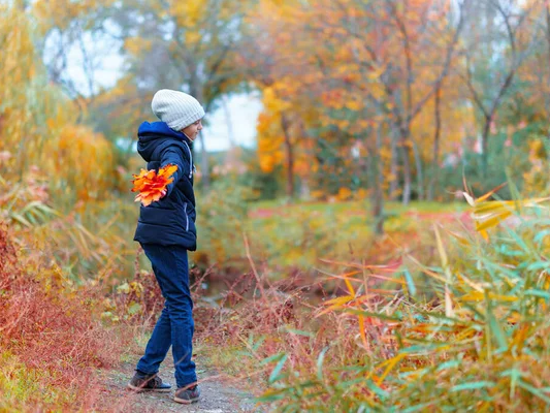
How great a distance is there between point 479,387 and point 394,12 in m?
17.1

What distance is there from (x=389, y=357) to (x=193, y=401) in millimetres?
1296

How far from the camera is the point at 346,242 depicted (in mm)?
14677

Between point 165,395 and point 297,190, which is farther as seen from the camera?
point 297,190

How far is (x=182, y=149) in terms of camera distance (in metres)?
3.97

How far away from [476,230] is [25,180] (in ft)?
20.8

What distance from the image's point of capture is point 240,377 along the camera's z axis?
3.33 m

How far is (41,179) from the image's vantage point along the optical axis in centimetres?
841

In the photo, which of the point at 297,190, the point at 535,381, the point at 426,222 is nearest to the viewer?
the point at 535,381

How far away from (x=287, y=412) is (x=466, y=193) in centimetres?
136

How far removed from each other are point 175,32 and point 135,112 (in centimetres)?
334

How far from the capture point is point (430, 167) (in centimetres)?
2664

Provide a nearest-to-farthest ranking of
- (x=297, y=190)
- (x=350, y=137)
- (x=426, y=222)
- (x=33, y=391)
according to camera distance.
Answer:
(x=33, y=391) < (x=426, y=222) < (x=350, y=137) < (x=297, y=190)

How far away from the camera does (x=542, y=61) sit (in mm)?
14510

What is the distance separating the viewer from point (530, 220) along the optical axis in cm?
341

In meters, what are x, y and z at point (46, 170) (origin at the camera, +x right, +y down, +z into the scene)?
(-3.14, -0.49, 10.18)

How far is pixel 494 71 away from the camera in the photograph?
20.6 m

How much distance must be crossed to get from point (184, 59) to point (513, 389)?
83.0ft

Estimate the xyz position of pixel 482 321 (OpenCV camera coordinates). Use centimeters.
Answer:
(85, 47, 302)

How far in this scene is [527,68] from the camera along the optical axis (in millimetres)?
16019

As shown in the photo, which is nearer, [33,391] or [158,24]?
[33,391]

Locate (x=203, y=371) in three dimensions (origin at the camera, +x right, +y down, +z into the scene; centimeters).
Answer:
(-48, 110, 496)
